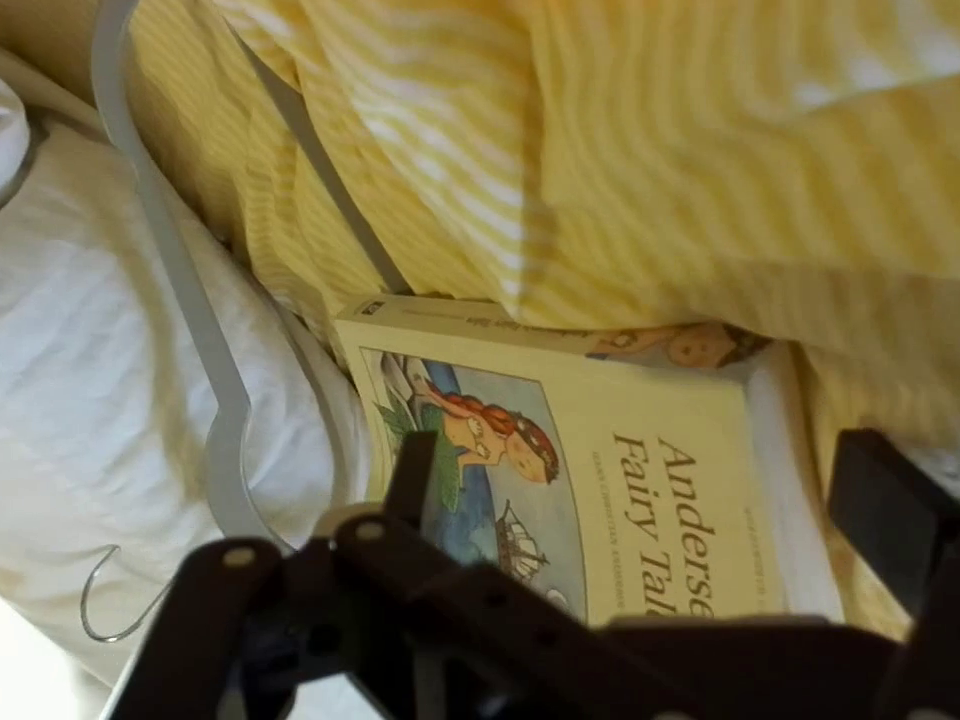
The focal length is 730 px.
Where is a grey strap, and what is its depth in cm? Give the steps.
Pixel: (291, 106)
Opposite edges: (269, 68), (404, 293)
Span in pixels = √((404 - 269)² + (293 - 68)²) = 262 px
Physical span ≈ 9.6 cm
Depth = focal length × physical span / span in pixels = 730 × 9.6 / 262 = 26.7 cm
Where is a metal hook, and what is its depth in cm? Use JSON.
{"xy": [113, 548], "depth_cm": 36.3}
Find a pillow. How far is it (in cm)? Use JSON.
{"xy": [38, 406], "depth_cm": 30.8}
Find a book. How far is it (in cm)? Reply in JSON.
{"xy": [624, 486], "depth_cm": 21.6}
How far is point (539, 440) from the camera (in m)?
0.238
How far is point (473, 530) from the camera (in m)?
0.288
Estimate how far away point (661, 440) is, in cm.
19.5
